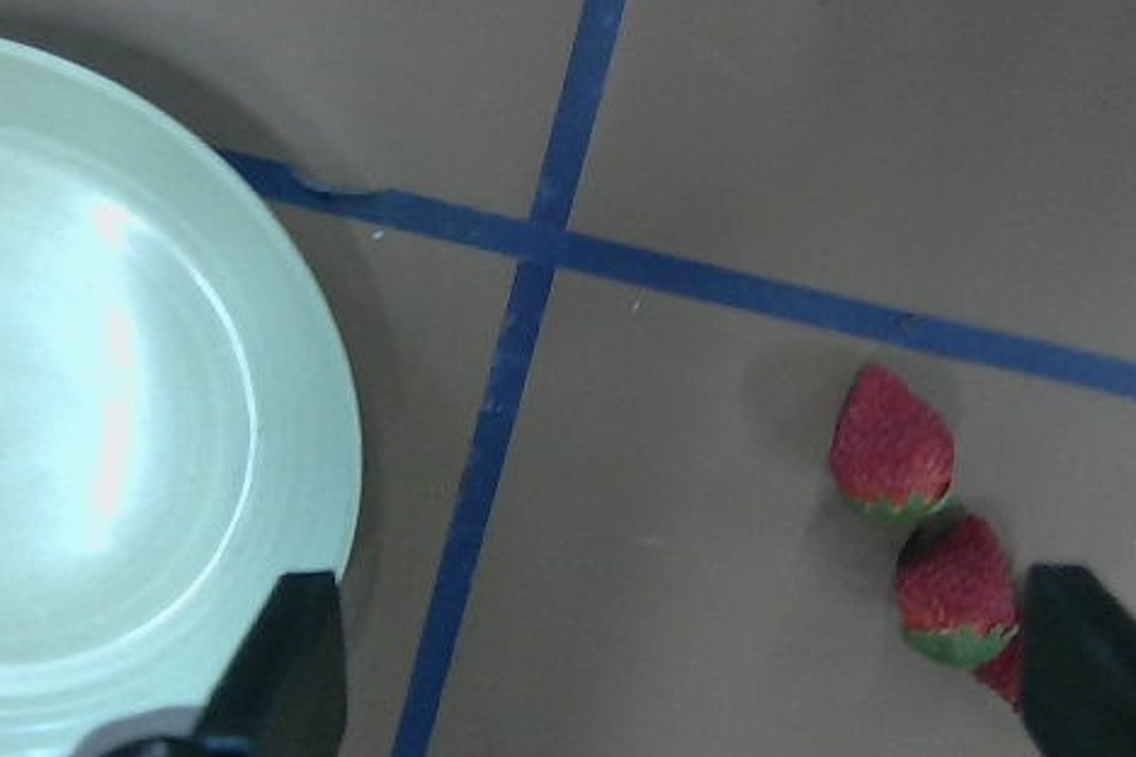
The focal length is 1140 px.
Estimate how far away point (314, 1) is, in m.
0.269
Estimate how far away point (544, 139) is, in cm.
28.2
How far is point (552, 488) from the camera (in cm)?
30.7
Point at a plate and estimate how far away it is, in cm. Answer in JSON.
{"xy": [78, 399], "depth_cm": 28.2}
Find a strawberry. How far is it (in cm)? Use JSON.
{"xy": [894, 447], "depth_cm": 28.4}
